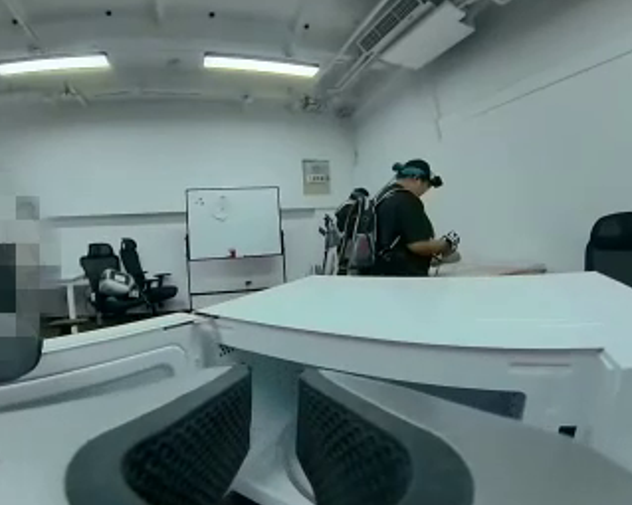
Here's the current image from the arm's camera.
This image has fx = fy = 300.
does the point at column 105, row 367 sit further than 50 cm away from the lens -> no
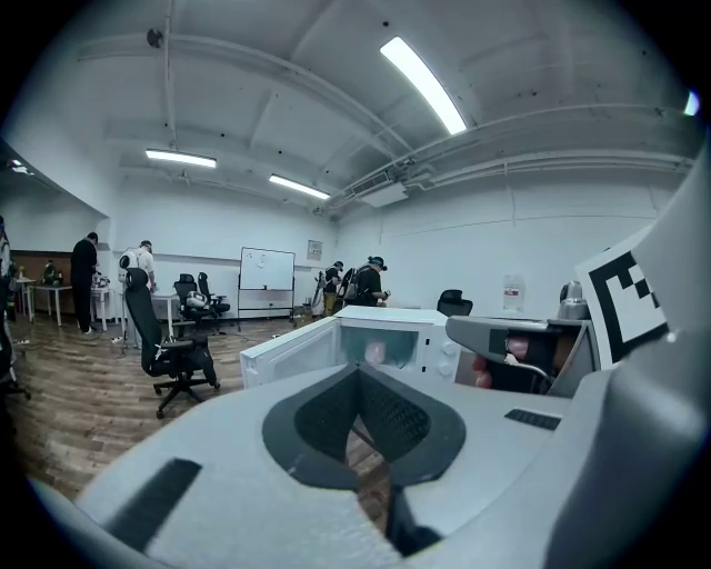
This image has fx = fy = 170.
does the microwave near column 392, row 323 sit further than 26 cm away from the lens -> yes
